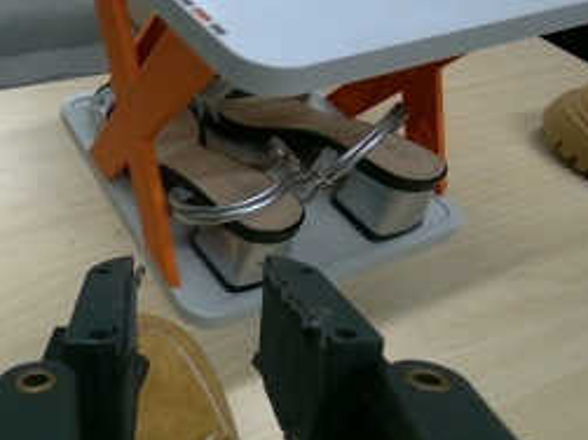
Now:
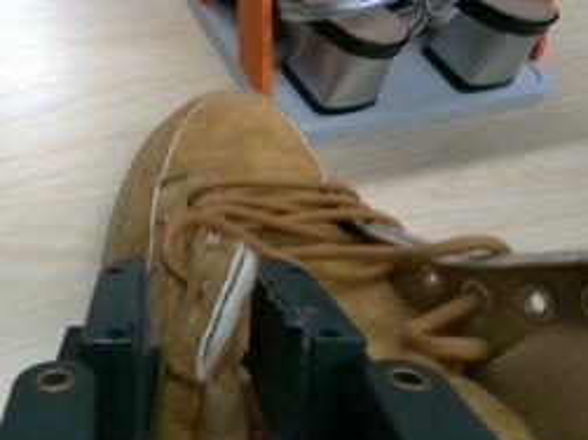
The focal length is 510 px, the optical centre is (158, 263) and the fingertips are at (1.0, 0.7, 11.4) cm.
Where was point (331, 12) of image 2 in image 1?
[221, 218]
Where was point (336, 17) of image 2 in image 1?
[226, 220]
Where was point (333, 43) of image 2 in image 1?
[231, 232]
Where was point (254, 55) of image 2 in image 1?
[157, 246]
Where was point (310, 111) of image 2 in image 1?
[222, 289]
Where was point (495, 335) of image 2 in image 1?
out of view
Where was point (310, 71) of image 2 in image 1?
[216, 249]
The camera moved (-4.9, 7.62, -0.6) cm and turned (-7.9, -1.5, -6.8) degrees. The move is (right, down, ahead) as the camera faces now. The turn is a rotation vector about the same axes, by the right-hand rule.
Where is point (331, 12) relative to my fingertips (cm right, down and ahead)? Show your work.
In image 1: (221, 218)
Lens distortion: small
With the camera's turn undone = (221, 218) rotated by (7.9, 1.5, 6.8) degrees = (245, 155)
Parallax in y = 155 − 12 = 143 px
Pixels from centre = 155 − 263 = -108 px
Depth = (focal length × move down − pixels from centre × move ahead) ÷ parallax = (510 × 7.62 − (-108) × (-0.6)) ÷ 143 = (3886.2 − 64.8) ÷ 143 = 3821.4 ÷ 143 = 26.7 cm
Right of the camera ≈ 9.2 cm
Down from the camera ≈ -13.3 cm
From the fingertips = (right, down, depth) − fingertips = (9.2, -13.3, 26.7) − (1.0, 0.7, 11.4) = (8.2, -14.0, 15.3) cm
Would closing now pinch that exact spot? no
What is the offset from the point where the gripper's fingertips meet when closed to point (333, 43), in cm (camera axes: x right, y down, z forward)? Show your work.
In image 1: (231, 232)
Lens distortion: small
With the camera's turn undone = (231, 232) rotated by (7.9, 1.5, 6.8) degrees = (253, 170)
Parallax in y = 170 − 43 = 127 px
Pixels from centre = 170 − 263 = -93 px
Depth = (focal length × move down − pixels from centre × move ahead) ÷ parallax = (510 × 7.62 − (-93) × (-0.6)) ÷ 127 = (3886.2 − 55.8) ÷ 127 = 3830.4 ÷ 127 = 30.2 cm
Right of the camera = (x − centre x) × depth ÷ focal length = (333 − 158) × 30.2 ÷ 510 = 10.4 cm
Down from the camera = (y − centre y) × depth ÷ focal length = (43 − 263) × 30.2 ÷ 510 = -13.0 cm
From the fingertips = (right, down, depth) − fingertips = (10.4, -13.0, 30.2) − (1.0, 0.7, 11.4) = (9.4, -13.7, 18.8) cm
Would closing now pinch that exact spot? no
